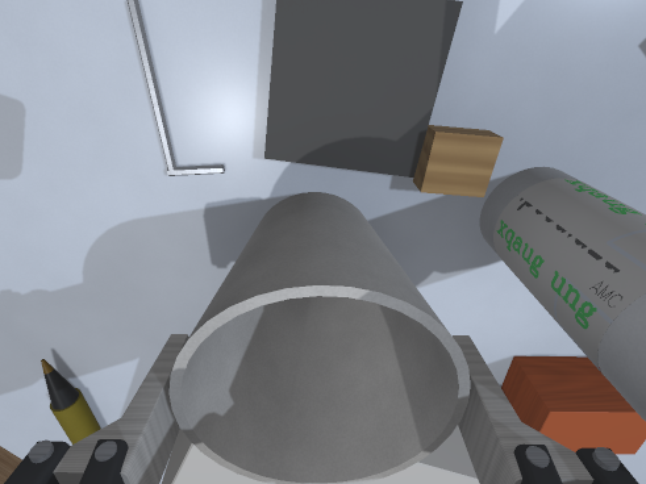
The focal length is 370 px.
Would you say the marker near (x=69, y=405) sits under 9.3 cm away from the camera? nope
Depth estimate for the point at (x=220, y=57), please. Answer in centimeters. 13.9 cm
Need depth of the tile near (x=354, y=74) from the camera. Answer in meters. 0.137 m
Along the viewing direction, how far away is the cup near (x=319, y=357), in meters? 0.159 m
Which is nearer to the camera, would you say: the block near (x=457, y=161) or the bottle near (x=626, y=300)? the bottle
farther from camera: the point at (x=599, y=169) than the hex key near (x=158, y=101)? yep
